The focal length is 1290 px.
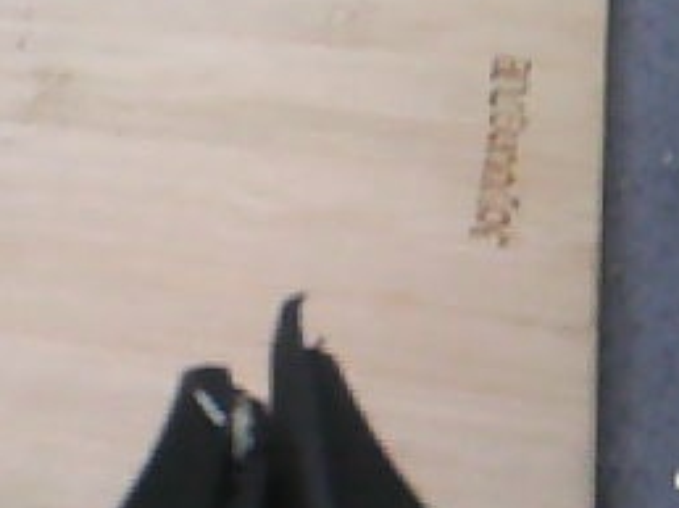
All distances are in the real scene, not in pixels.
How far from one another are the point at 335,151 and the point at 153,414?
0.288 ft

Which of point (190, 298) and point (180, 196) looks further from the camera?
point (180, 196)

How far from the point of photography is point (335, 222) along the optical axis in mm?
299

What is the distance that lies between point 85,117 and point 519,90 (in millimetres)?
112

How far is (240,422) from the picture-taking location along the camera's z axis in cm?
10.1

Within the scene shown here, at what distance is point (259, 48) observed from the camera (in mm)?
348

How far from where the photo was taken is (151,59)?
34.4 centimetres

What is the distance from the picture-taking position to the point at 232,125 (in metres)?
0.32

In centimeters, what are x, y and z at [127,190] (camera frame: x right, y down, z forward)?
(-5.0, -1.5, 30.6)

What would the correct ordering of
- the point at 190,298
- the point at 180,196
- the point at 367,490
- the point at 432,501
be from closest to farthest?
the point at 367,490, the point at 432,501, the point at 190,298, the point at 180,196

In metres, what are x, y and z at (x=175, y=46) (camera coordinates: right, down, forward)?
(-0.045, -0.057, 0.349)

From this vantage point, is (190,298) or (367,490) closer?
(367,490)

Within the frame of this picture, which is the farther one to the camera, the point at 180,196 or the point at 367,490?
the point at 180,196

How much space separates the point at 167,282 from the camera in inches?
11.25

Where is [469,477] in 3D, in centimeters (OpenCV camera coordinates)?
(2.4, 4.1, 25.2)

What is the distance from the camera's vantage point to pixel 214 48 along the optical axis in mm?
348

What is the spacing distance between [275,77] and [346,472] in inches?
9.95

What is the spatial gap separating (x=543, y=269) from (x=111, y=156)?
10.7cm

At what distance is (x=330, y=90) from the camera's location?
335 mm

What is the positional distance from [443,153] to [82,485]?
121 millimetres

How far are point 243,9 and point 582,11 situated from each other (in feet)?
0.31

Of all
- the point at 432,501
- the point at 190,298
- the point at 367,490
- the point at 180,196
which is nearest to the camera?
the point at 367,490

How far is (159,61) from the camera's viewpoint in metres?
0.34
